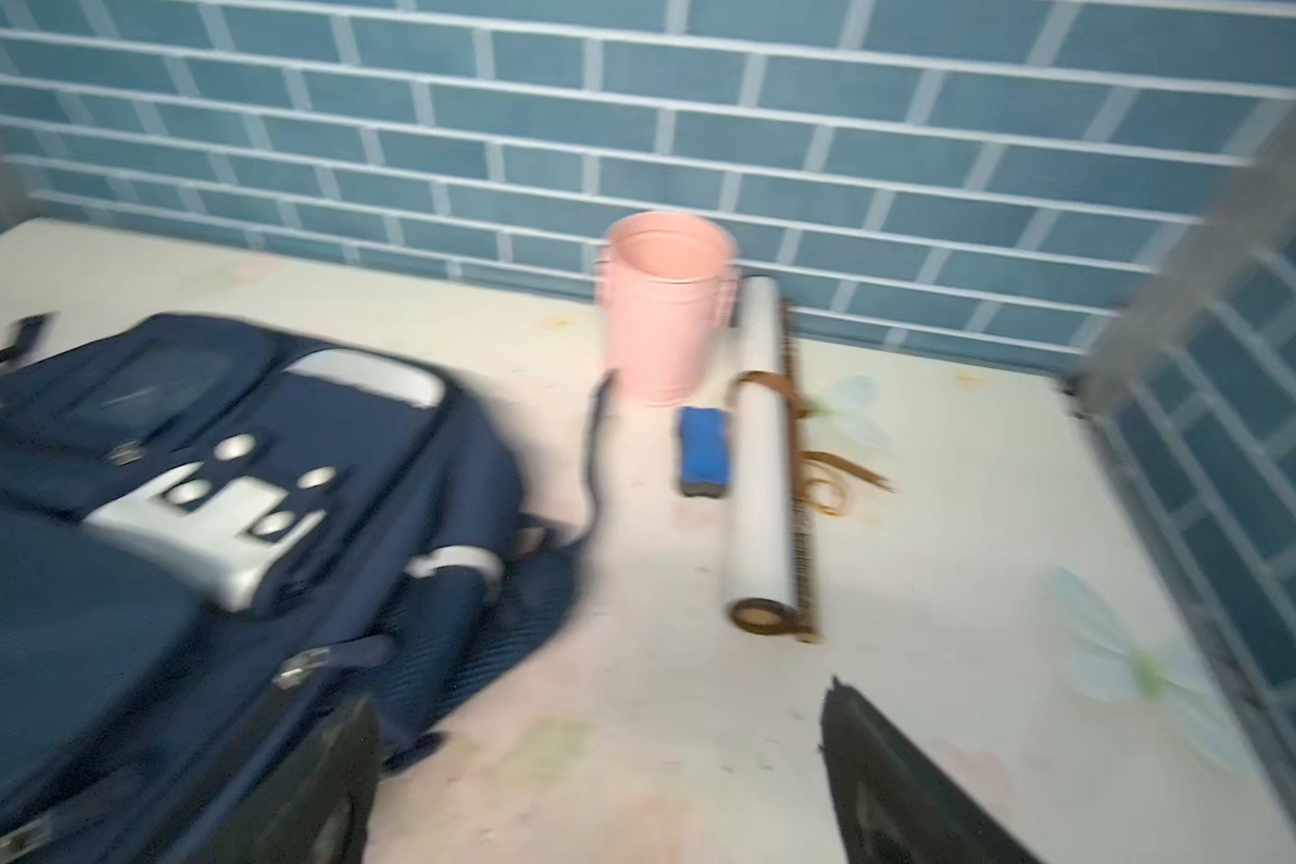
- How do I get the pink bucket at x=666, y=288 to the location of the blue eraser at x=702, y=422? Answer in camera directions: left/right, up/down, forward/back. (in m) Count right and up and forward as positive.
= (0.032, -0.089, 0.033)
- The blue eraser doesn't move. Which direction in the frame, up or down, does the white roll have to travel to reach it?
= up
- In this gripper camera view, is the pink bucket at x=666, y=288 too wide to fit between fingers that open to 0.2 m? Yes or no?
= No.
